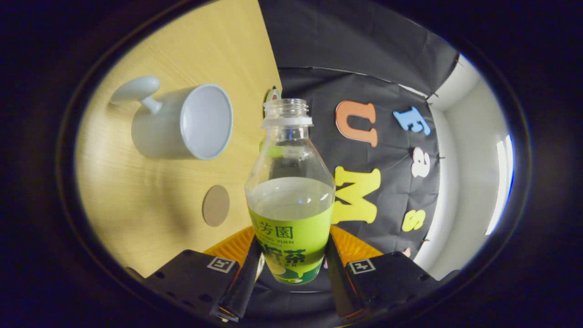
What's the z-distance of the surface at [176, 187] from the camera?
A. 797 millimeters
B. 373 millimeters
C. 174 millimeters

C

Give me the range from the camera to the surface at [281, 265].
A. 50 millimeters
B. 98 millimeters

B

Compare the depth of the surface at [401, 117] and the surface at [331, 250]; which is closer to the camera?
A. the surface at [401, 117]
B. the surface at [331, 250]

B

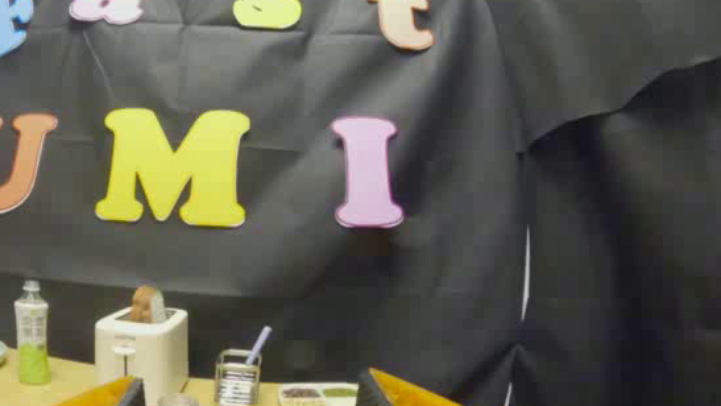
What's the z-distance of the surface at [154, 4] from the camera?
A. 936 millimeters
B. 484 millimeters

A

Give me the range from the camera to the surface at [458, 34].
A. 2181 millimeters
B. 1085 millimeters

B

Compare the depth of the surface at [522, 302] and the surface at [54, 384]; which is closer to the camera?
A. the surface at [54, 384]
B. the surface at [522, 302]

A

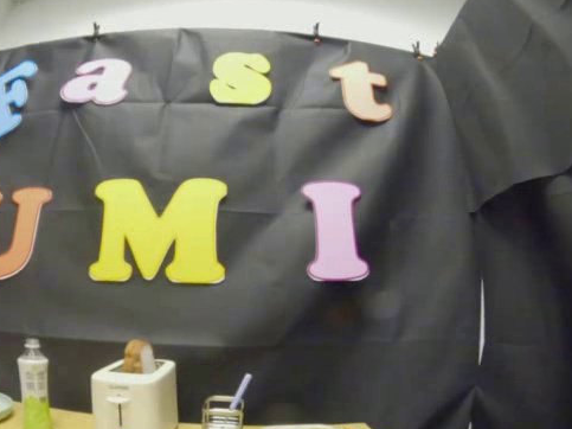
What's the z-distance of the surface at [307, 162] from the camera?
A. 488 millimeters
B. 337 millimeters
C. 1019 millimeters
D. 705 millimeters

C

Give me the range from the camera to the surface at [42, 179].
A. 477 millimeters
B. 902 millimeters
C. 252 millimeters
D. 133 millimeters

B

Compare the depth of the surface at [62, 268] and the surface at [139, 119]; which is closer to the camera?
A. the surface at [139, 119]
B. the surface at [62, 268]

B

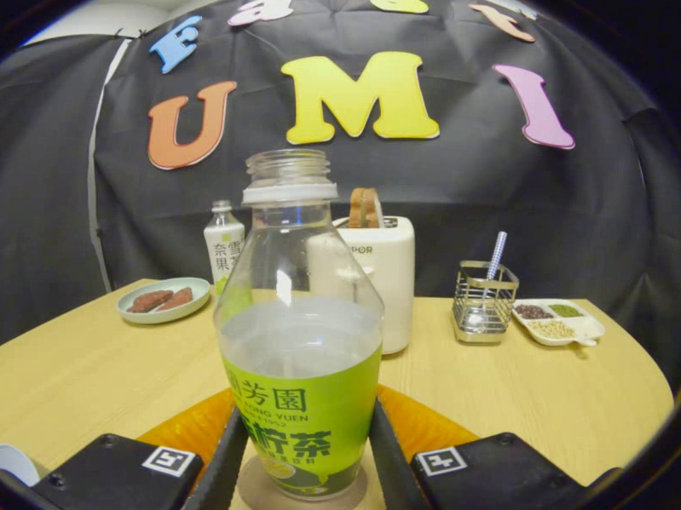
What's the z-distance of the surface at [187, 444] from the camera?
A. 105 millimeters
B. 66 millimeters

B

Give me the range from the camera to the surface at [521, 189].
A. 486 millimeters
B. 315 millimeters

A

Compare the depth of the surface at [440, 120] and the surface at [400, 426]; which is closer to the camera?
A. the surface at [400, 426]
B. the surface at [440, 120]

A

